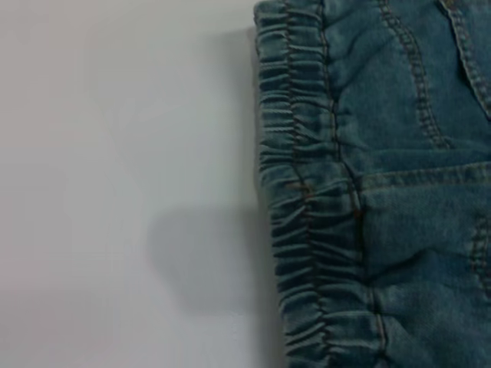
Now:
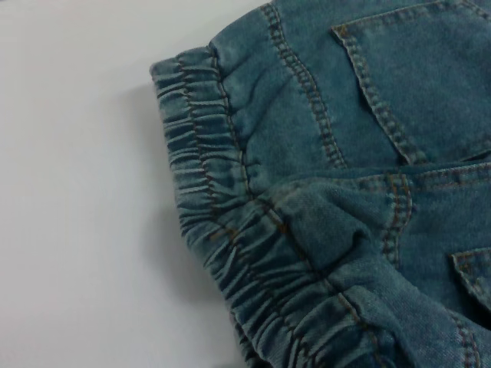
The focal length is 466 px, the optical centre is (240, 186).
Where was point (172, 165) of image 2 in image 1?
[261, 103]
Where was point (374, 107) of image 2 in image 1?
[473, 81]
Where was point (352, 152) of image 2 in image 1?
[446, 120]
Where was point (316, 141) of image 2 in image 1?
[411, 103]
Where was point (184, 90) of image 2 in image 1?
[285, 32]
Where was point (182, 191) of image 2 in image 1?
[267, 129]
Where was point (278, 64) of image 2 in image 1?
[379, 24]
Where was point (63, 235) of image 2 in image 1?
[147, 152]
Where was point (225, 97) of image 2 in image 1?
[325, 46]
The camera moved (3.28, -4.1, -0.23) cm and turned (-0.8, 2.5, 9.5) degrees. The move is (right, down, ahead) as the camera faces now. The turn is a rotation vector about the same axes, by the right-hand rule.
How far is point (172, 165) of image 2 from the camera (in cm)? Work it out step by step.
Match in image 1: (261, 103)
Lens distortion: small
With the camera's turn undone = (261, 103) rotated by (0.8, -2.5, -9.5) degrees = (226, 96)
Shift in y = 96 - 165 = -69 px
Pixels from centre = 96 - 186 = -90 px
Depth = (focal length × move down - pixels from centre × move ahead) / shift = (466 × (-4.1) - (-90) × (-0.23)) / (-69) = (-1910.6 - 20.7) / (-69) = -1931.3 / (-69) = 28.0 cm
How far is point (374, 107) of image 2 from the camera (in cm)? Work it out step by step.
Match in image 1: (473, 81)
Lens distortion: small
With the camera's turn undone = (473, 81) rotated by (0.8, -2.5, -9.5) degrees = (428, 41)
Shift in y = 41 - 107 = -66 px
Pixels from centre = 41 - 186 = -145 px
Depth = (focal length × move down - pixels from centre × move ahead) / shift = (466 × (-4.1) - (-145) × (-0.23)) / (-66) = (-1910.6 - 33.35) / (-66) = -1943.95 / (-66) = 29.5 cm
